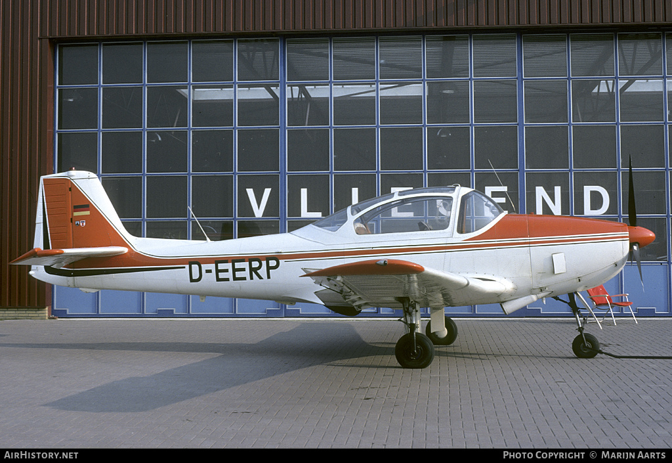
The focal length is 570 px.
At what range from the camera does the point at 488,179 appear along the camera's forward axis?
41.0ft

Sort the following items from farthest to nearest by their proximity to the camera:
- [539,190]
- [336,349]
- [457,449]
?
[539,190]
[336,349]
[457,449]

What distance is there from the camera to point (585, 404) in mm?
5055

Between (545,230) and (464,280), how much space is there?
1.45 metres

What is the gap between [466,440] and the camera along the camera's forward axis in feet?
13.3

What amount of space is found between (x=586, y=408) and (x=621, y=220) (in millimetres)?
8509

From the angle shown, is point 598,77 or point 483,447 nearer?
point 483,447

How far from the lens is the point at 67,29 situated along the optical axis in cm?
1307

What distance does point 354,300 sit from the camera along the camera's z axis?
7.30 metres

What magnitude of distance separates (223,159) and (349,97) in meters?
3.18

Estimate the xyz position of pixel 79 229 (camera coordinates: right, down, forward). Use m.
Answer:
(-3.89, -0.03, 8.65)

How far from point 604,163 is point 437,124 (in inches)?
147

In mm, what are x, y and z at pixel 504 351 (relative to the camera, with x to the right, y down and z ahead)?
(2394, 1701, 8070)

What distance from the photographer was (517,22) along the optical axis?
1246 centimetres

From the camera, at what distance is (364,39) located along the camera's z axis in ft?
42.5

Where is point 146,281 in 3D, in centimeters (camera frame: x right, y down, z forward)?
(-276, 73, 831)

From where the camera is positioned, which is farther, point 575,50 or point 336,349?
point 575,50

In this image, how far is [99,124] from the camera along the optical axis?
1311 centimetres

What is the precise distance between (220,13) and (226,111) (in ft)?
7.14

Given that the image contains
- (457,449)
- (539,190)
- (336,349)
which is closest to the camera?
(457,449)

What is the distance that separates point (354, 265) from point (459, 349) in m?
3.29

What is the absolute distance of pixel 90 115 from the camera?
43.3ft

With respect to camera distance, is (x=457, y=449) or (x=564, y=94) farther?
(x=564, y=94)
